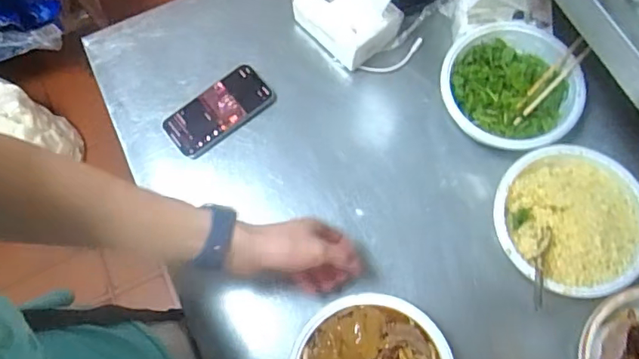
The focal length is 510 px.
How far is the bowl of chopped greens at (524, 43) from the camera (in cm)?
63.9
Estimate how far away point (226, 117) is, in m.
0.67
